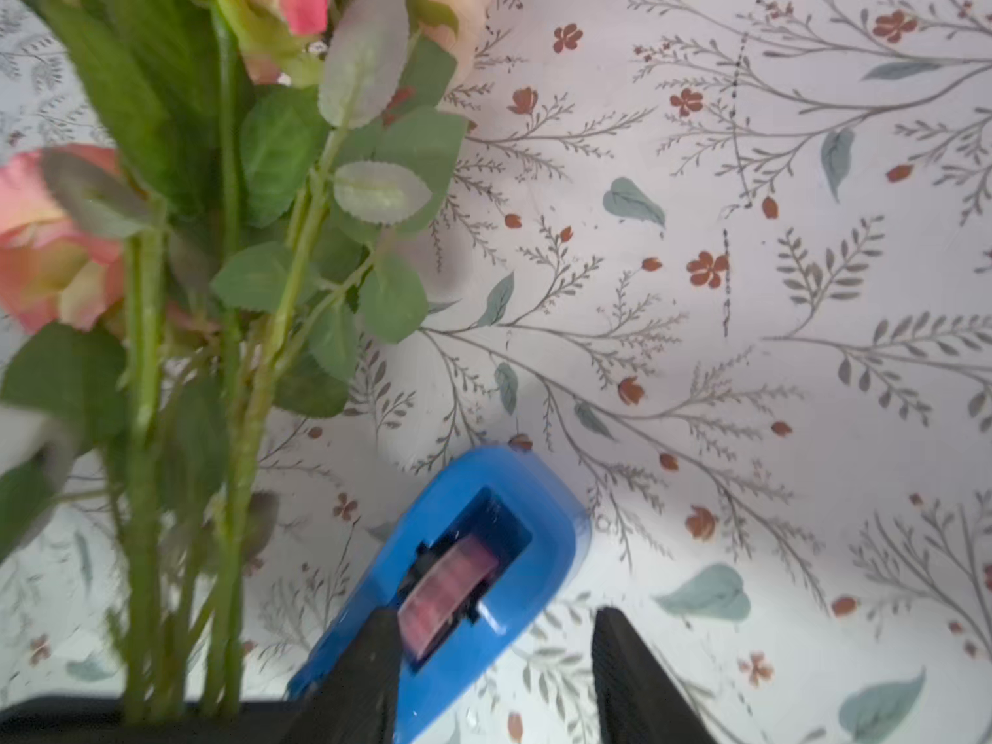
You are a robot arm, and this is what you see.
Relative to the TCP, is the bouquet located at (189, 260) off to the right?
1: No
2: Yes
1
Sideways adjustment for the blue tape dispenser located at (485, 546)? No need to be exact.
left: 4 mm
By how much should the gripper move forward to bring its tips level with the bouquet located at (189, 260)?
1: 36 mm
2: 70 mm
2
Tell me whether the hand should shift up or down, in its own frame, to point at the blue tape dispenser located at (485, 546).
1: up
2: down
2
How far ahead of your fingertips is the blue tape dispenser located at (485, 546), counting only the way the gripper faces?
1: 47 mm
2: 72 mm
1
